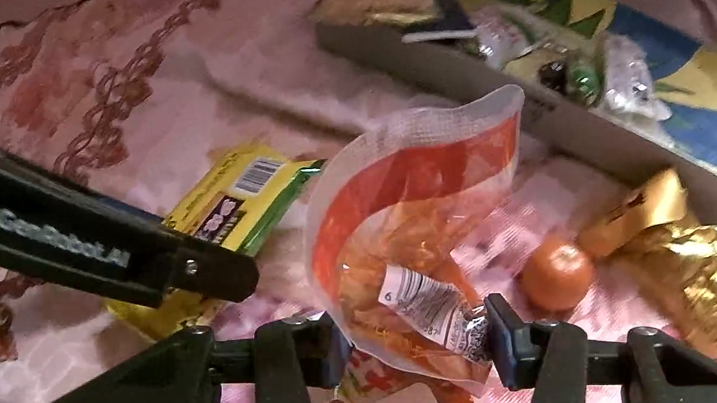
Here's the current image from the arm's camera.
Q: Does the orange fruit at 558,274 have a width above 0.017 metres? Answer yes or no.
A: Yes
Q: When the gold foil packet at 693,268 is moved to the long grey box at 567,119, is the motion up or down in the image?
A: Up
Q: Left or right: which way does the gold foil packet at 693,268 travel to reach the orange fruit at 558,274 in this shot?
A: Left
